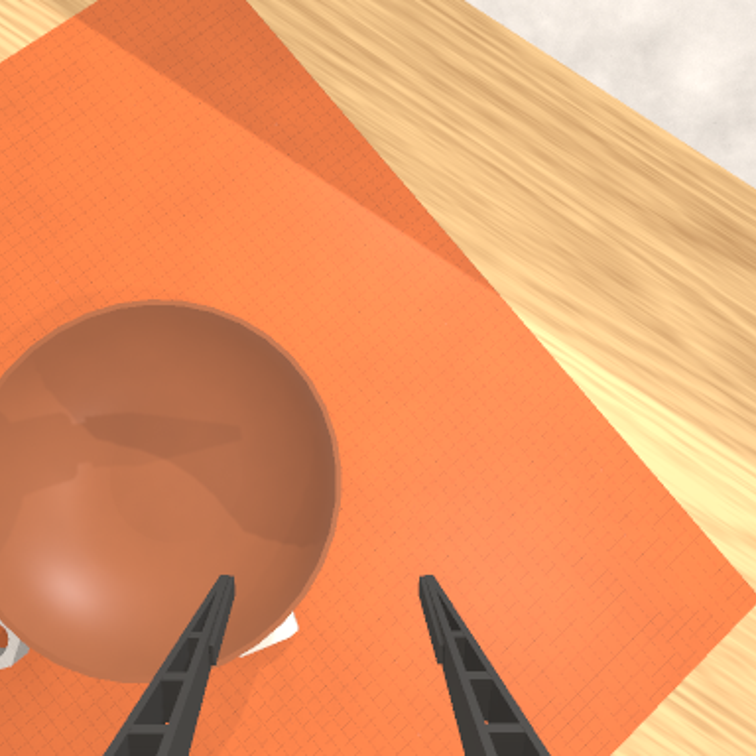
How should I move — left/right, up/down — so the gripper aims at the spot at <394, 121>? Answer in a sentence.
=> Aiming the tool tip at the spot at <394, 121> without moving forward requires 48 millimeters right and 199 millimeters up.
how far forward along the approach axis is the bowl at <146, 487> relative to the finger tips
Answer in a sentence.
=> In the gripper's forward direction, the gap from the tips to the bowl measures 135 millimeters.
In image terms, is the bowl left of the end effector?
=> Yes.
